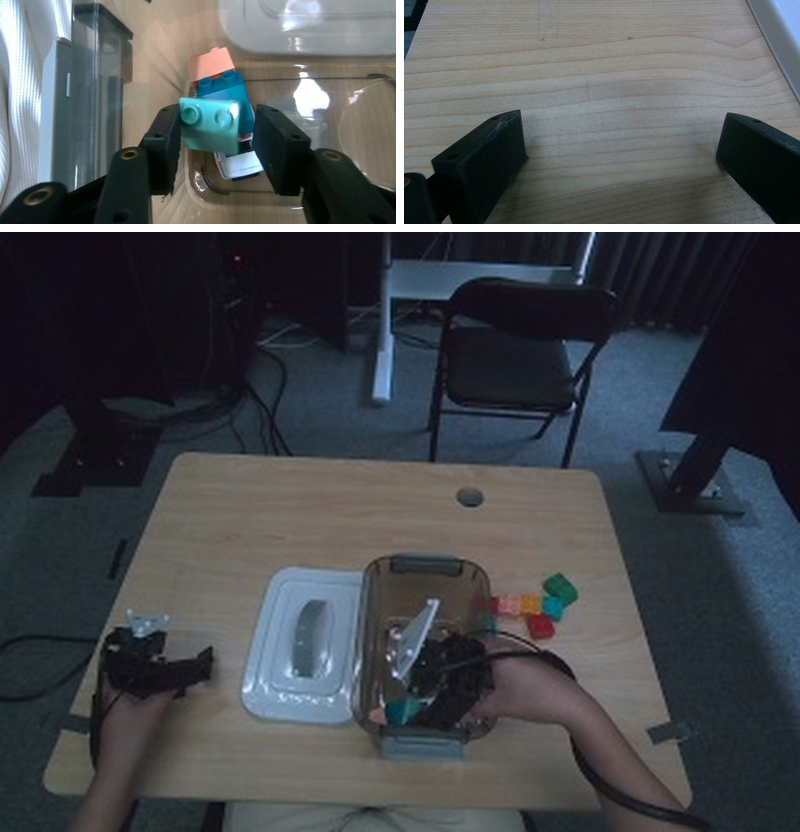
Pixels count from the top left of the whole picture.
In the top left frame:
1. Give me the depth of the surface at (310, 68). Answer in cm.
18.0 cm.
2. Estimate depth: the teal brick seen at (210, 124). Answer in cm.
12.2 cm.
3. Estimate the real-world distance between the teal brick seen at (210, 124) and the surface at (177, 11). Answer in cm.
13.1 cm.
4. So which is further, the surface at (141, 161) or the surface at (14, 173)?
The surface at (14, 173).
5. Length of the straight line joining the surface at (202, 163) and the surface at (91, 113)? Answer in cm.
12.5 cm.
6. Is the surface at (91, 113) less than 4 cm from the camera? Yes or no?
No.
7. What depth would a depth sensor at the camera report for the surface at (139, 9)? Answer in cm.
8.7 cm.
